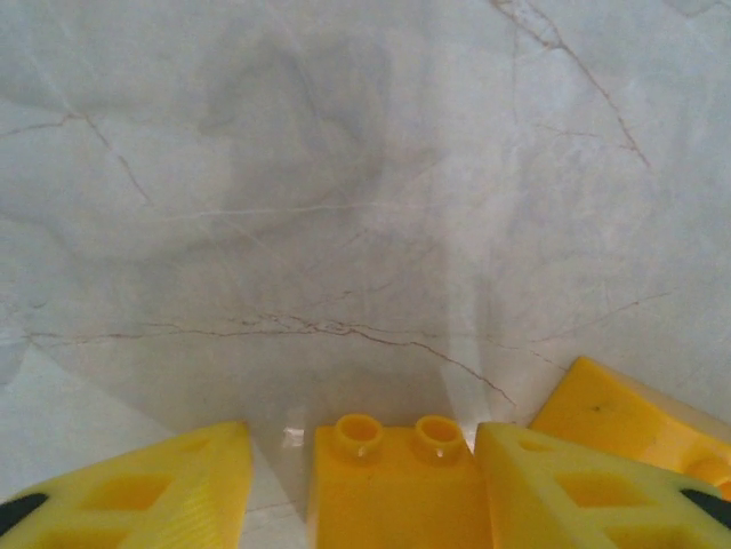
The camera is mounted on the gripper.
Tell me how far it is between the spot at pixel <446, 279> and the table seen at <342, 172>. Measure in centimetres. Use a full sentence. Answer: The distance separating the spot at pixel <446, 279> and the table seen at <342, 172> is roughly 2.8 centimetres.
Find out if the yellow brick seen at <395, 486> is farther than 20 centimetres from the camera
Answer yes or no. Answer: no
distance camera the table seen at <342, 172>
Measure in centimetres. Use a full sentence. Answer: From the lens, the table seen at <342, 172> is about 7.7 centimetres away.
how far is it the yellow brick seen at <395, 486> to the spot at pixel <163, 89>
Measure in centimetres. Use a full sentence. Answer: distance from the yellow brick seen at <395, 486> to the spot at pixel <163, 89> is roughly 7.7 centimetres
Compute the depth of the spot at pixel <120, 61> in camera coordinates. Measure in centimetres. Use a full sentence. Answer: The spot at pixel <120, 61> has a depth from the camera of 6.7 centimetres.
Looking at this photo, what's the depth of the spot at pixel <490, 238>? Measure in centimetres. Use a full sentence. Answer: From where the picture was taken, the spot at pixel <490, 238> is about 8.4 centimetres away.
